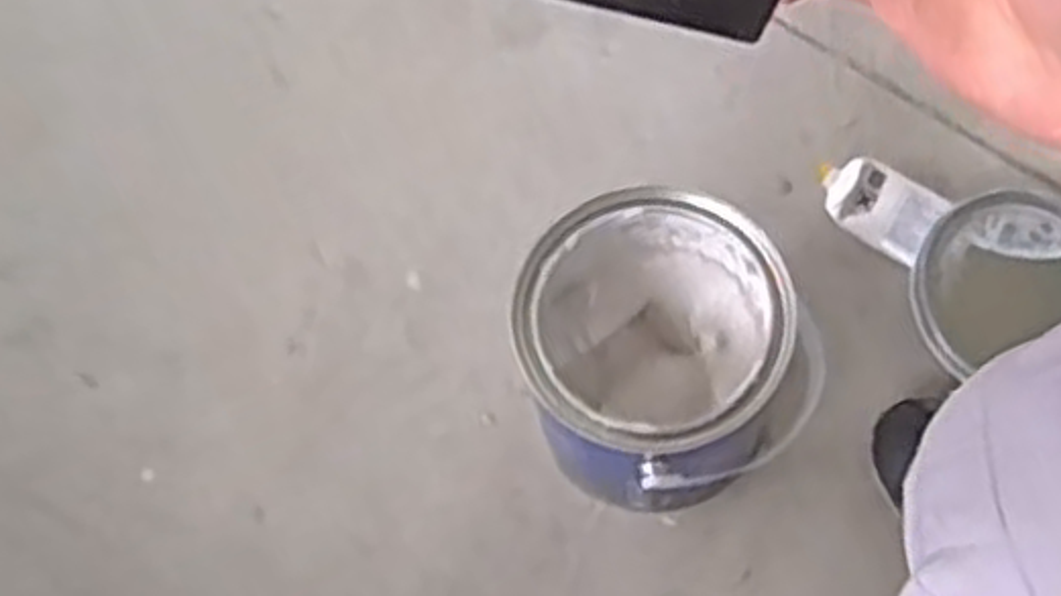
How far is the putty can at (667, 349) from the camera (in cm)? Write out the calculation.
Edge pixels: (665, 188), (665, 514)
Real span ≈ 19.1 cm
Apparent span = 514 - 188 = 326 px
Focal length ≈ 1290 px
Distance from the camera = focal length * real span / apparent span = 1290 * 19.1 / 326 = 75.6 cm
